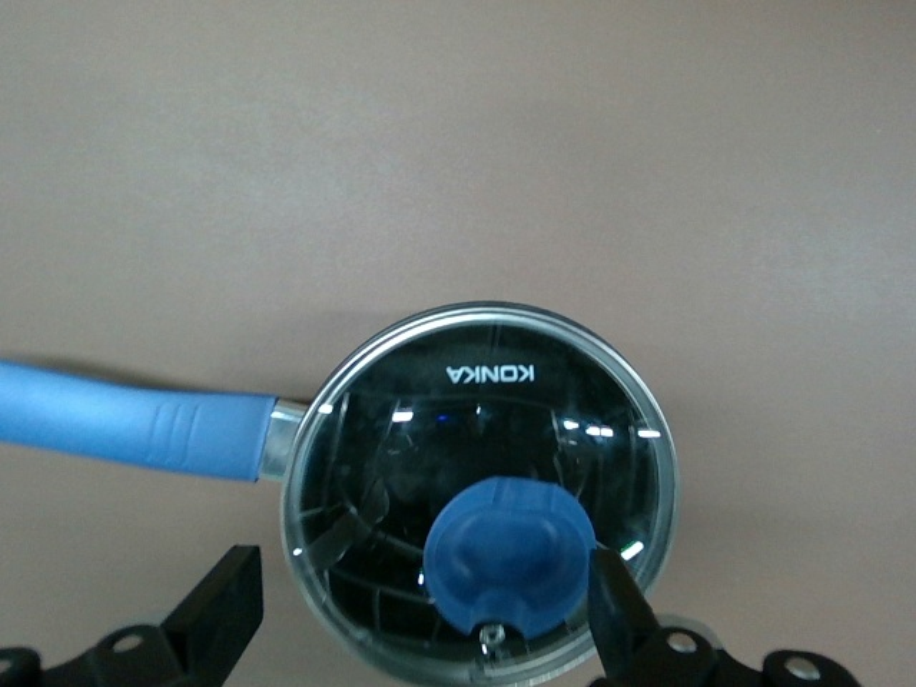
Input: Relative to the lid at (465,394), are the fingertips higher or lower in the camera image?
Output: Lower
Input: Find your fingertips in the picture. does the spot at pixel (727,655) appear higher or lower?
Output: Lower
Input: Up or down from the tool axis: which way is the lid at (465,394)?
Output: Up
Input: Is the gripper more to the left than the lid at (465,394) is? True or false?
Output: True
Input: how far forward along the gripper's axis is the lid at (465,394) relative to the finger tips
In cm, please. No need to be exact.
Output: Approximately 6 centimetres
